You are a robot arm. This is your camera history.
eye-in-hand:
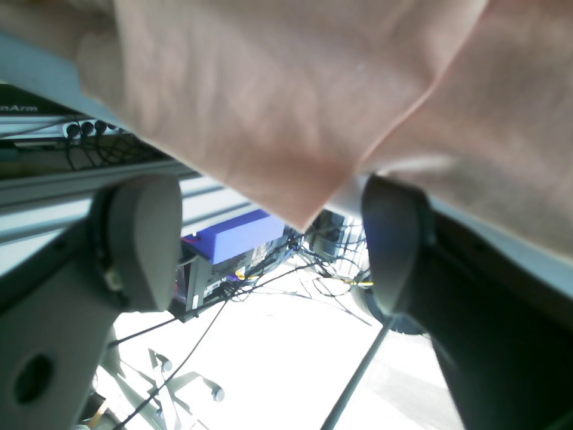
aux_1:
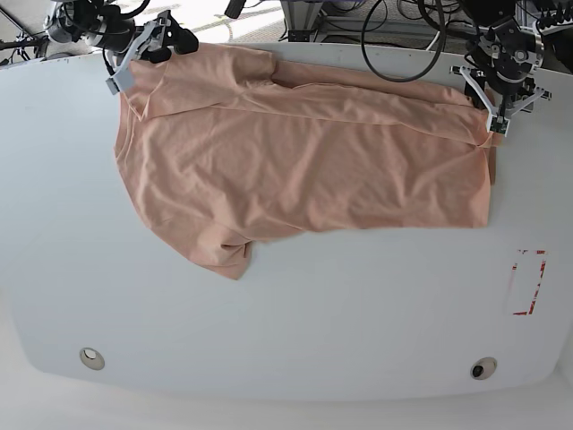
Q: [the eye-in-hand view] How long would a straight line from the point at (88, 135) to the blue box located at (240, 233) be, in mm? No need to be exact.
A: It's about 953 mm.
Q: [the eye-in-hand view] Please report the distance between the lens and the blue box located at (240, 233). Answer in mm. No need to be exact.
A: The blue box located at (240, 233) sits about 392 mm away.
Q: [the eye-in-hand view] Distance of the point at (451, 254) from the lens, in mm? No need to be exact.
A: Depth: 69 mm.
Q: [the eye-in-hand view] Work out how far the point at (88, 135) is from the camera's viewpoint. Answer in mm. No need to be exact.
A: That's 1065 mm.
